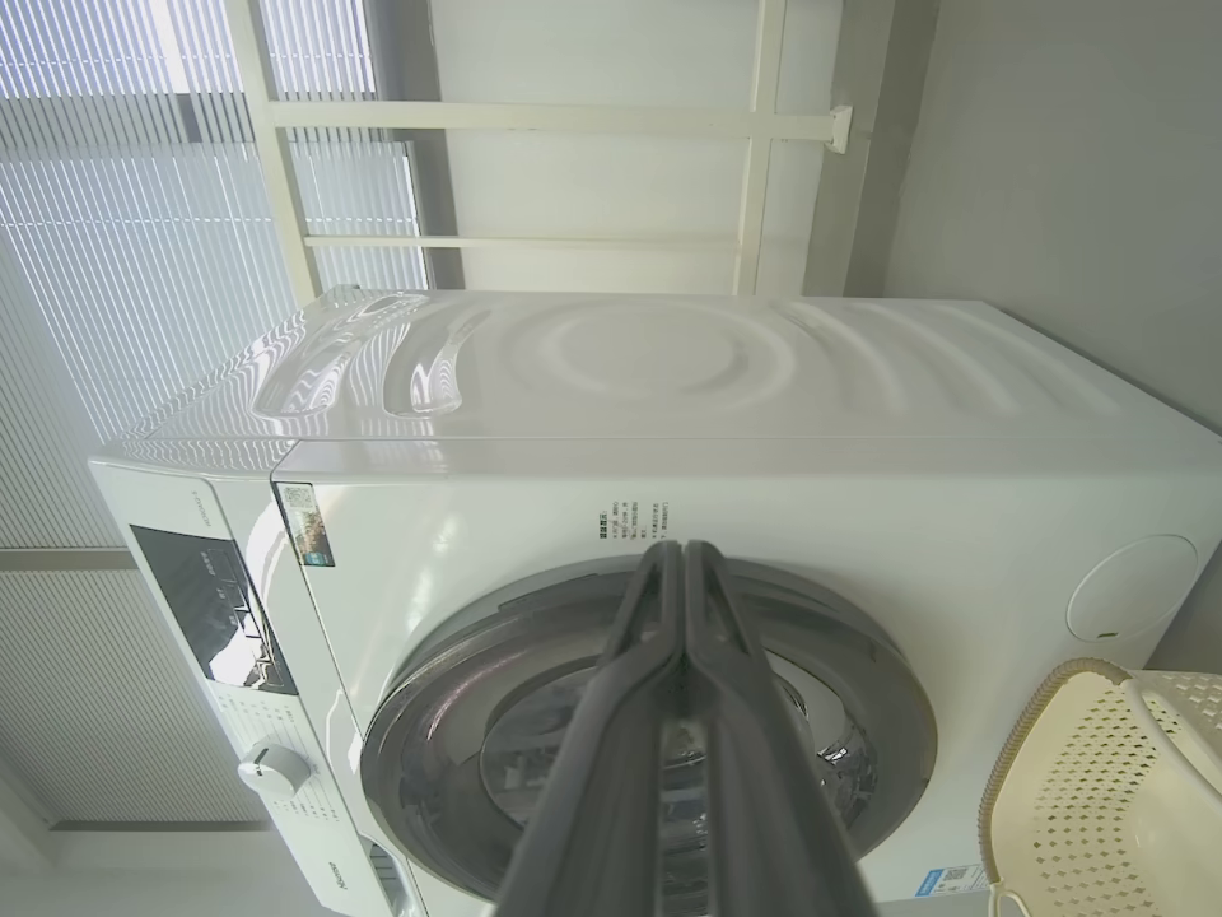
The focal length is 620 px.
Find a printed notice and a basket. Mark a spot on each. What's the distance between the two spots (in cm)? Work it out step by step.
Printed notice: at (635, 520), depth ≈ 42.3 cm
Basket: at (1179, 806), depth ≈ 53.1 cm
Offset across the image ≈ 54.0 cm
Depth offset = 53.1 − 42.3 = 10.8 cm
Straight-line distance = √(offset across the image² + depth offset²) = √(54.0² + 10.8²) = 55.1 cm
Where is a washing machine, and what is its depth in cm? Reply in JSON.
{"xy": [397, 494], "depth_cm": 40.9}
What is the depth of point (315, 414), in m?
0.478
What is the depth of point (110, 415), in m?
1.445
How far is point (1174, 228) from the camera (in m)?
0.540
